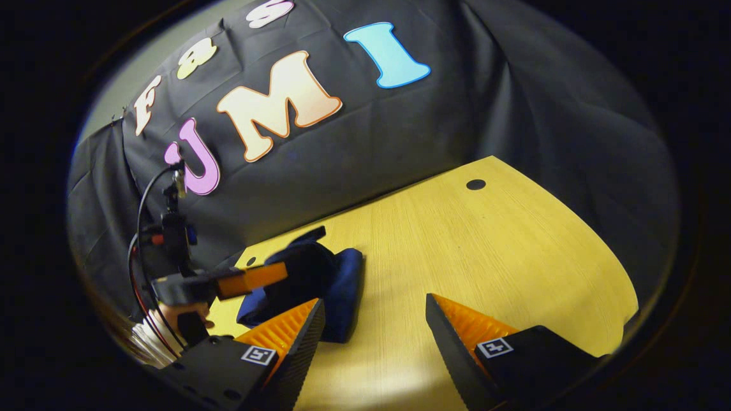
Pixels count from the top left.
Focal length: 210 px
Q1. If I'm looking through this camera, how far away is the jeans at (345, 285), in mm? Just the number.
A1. 386

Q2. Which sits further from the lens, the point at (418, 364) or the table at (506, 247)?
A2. table at (506, 247)

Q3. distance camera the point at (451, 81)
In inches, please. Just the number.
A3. 18.5

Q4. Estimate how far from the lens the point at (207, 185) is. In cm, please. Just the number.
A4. 58.9

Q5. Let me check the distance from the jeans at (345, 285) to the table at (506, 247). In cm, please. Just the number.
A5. 32.8

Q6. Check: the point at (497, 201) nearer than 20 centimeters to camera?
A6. no

